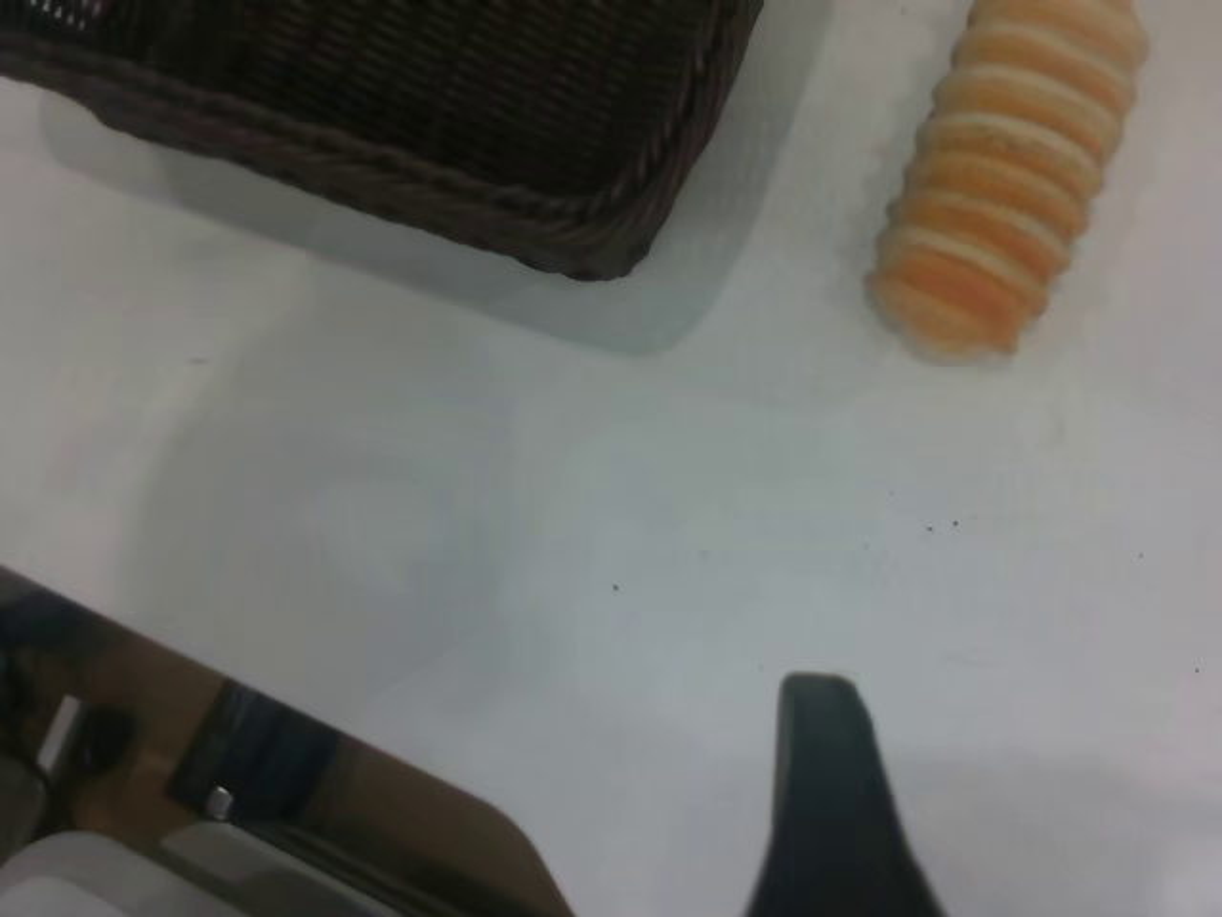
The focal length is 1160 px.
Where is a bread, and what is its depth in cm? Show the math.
Position in the image: (1020, 138)
Endpoints: (921, 133), (1092, 198)
Size in pixels = sqrt((1092 - 921)^2 + (198 - 133)^2) = 183 px
Actual size: about 6.1 cm
Distance = focal length * actual size / size in pixels = 1160 * 6.1 / 183 = 38.7 cm
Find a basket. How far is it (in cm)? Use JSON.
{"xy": [537, 132], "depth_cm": 45.2}
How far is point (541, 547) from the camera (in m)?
0.42
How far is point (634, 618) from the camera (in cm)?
41.0
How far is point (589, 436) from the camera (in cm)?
42.9
